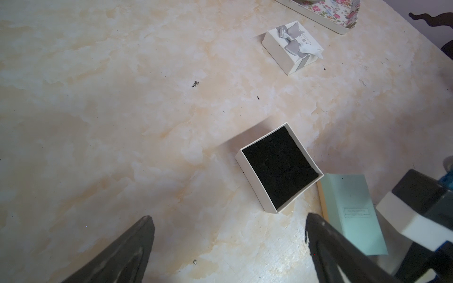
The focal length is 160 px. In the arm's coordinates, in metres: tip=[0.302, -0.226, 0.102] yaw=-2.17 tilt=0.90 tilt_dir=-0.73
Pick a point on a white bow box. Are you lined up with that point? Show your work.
White bow box: pixel (290, 62)
Where the gripper would land if lowered vertically: (215, 217)
Error right in the image ≈ 0.114 m
Error up in the image ≈ 0.214 m
Image right, in the arm's axes = (cos(yaw), sin(yaw)) = (cos(-2.17), sin(-2.17)) = (-0.564, -0.826)
Image up, in the arm's axes = (-sin(yaw), cos(yaw)) = (0.826, -0.564)
Move = error right × image right + error up × image up = 0.114 × (-0.564, -0.826) + 0.214 × (0.826, -0.564) = (0.112, -0.215) m
Goal = tip + move = (0.302, -0.226) + (0.112, -0.215) = (0.414, -0.441) m
Length of the move = √(0.112² + (-0.215)²) = 0.242 m
Lined up (within 0.02 m)? 0.242 ≥ 0.02, so no
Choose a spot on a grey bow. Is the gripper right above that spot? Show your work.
Grey bow: pixel (296, 47)
Where the gripper would land if lowered vertically: (215, 217)
Error right in the image ≈ 0.124 m
Error up in the image ≈ 0.236 m
Image right, in the arm's axes = (cos(yaw), sin(yaw)) = (cos(-2.17), sin(-2.17)) = (-0.564, -0.826)
Image up, in the arm's axes = (-sin(yaw), cos(yaw)) = (0.826, -0.564)
Move = error right × image right + error up × image up = 0.124 × (-0.564, -0.826) + 0.236 × (0.826, -0.564) = (0.125, -0.236) m
Goal = tip + move = (0.302, -0.226) + (0.125, -0.236) = (0.427, -0.462) m
Length of the move = √(0.125² + (-0.236)²) = 0.267 m
Lined up (within 0.02 m)? 0.267 ≥ 0.02, so no
